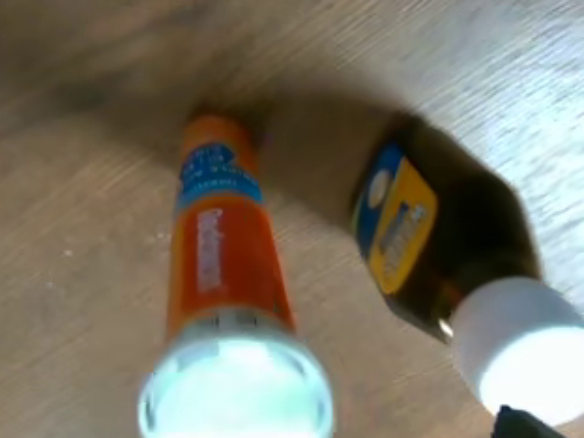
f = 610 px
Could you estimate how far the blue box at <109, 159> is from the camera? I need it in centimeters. No blue box in this image
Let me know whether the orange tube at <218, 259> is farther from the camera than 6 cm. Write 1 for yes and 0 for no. 1
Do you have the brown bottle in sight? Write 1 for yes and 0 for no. 1
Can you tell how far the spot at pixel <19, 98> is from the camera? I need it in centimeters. 20.5 cm
